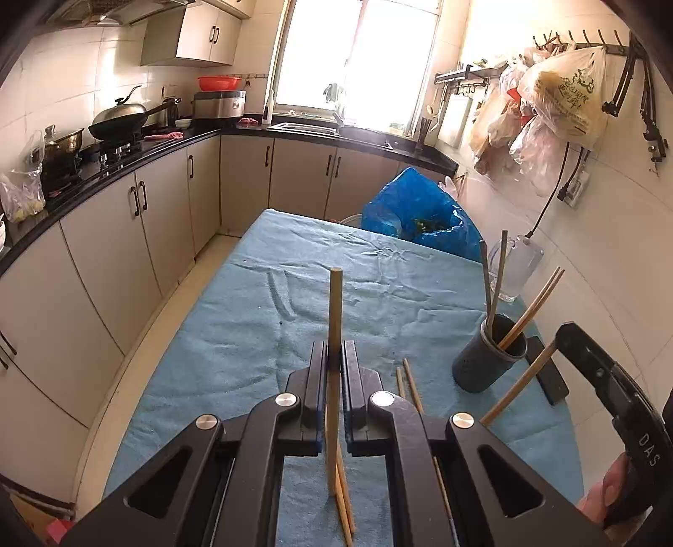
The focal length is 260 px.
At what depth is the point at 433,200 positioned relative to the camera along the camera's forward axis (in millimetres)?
831

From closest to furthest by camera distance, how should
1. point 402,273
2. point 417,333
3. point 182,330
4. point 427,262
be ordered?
point 182,330, point 417,333, point 402,273, point 427,262

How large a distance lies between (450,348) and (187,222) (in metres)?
1.390

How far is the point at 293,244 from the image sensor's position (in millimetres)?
525

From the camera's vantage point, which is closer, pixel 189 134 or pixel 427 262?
pixel 427 262

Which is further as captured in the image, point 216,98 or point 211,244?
point 211,244

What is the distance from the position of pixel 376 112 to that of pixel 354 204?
34.42 inches

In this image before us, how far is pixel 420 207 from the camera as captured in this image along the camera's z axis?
33.50 inches

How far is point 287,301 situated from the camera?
1.318 feet

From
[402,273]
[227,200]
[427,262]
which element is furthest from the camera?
[227,200]

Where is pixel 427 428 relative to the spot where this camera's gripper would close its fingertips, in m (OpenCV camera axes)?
(0.029, 0.011, -0.063)

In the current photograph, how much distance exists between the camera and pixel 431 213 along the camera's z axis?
0.861 m

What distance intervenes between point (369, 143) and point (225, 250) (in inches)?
45.03

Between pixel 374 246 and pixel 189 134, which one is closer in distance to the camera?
pixel 374 246

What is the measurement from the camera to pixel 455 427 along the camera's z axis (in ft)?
0.203

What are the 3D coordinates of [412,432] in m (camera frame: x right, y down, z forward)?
(0.023, 0.044, 0.064)

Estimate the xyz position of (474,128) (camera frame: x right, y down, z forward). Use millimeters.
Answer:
(679, -739, 952)

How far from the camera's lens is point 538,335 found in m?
0.456

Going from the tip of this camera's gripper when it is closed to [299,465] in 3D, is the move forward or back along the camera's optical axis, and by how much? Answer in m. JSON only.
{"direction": "forward", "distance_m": 0.090}

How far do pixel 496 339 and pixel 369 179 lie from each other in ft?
4.247

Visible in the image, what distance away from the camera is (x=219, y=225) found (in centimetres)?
170.4

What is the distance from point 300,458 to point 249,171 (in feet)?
5.168

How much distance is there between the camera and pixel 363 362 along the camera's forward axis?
0.343m

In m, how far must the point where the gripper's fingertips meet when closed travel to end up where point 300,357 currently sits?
0.213

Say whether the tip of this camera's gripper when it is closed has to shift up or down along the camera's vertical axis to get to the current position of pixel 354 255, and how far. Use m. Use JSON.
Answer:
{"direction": "up", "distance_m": 0.090}

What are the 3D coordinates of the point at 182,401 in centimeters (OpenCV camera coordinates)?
(-17.5, 13.8, 23.8)

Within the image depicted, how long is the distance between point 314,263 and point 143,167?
870 millimetres
